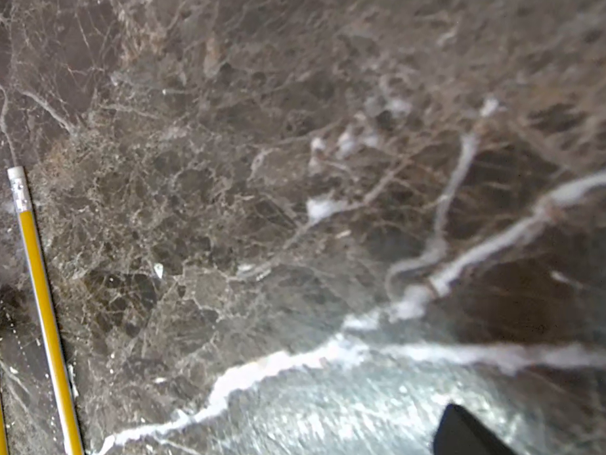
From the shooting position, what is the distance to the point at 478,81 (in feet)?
0.386

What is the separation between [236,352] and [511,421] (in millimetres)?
77

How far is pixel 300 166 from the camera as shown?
5.34 inches

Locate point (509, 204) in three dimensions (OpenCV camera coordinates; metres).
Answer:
(0.046, -0.006, 0.122)

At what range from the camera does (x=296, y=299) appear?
0.145m

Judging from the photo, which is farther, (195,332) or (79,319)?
(79,319)

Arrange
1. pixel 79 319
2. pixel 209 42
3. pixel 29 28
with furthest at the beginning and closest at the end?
pixel 79 319, pixel 29 28, pixel 209 42

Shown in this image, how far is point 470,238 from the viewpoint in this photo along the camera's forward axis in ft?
0.414

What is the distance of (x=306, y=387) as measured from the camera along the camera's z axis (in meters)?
0.150

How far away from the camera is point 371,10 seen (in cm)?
12.1

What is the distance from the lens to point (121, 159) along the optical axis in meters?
0.158

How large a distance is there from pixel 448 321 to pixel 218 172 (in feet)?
0.248

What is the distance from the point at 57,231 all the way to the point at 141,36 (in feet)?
0.297

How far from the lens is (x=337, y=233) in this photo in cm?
13.7

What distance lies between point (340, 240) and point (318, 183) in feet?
0.055

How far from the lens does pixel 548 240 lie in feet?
0.397

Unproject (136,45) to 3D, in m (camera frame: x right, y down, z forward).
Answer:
(-0.059, -0.061, 0.145)

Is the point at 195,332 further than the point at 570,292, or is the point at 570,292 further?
the point at 195,332

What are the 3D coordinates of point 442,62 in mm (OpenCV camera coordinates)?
(32, -38, 119)

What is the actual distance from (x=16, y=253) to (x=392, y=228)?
17.3 cm

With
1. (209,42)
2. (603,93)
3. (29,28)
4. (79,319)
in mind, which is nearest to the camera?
(603,93)

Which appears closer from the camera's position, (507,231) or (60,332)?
(507,231)

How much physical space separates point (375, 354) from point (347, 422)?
2.4 centimetres
